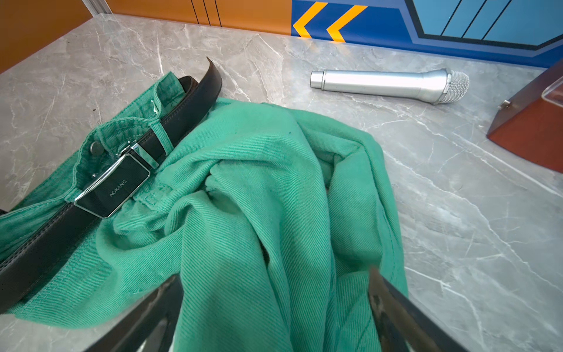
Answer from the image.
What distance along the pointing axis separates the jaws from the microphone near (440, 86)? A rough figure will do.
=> 26 centimetres
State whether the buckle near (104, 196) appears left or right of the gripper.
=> left
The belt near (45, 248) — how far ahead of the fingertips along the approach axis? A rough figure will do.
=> 8 centimetres
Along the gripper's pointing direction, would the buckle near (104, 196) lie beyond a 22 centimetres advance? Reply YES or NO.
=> NO
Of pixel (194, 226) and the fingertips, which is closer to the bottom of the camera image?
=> the fingertips
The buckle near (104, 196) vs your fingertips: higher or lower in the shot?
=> higher
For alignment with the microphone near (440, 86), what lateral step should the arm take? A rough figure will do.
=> 25 centimetres right
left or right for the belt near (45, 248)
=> left
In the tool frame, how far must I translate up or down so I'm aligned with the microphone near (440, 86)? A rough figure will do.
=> 6 centimetres up
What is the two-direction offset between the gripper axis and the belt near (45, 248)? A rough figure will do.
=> 22 centimetres left, then 6 centimetres down
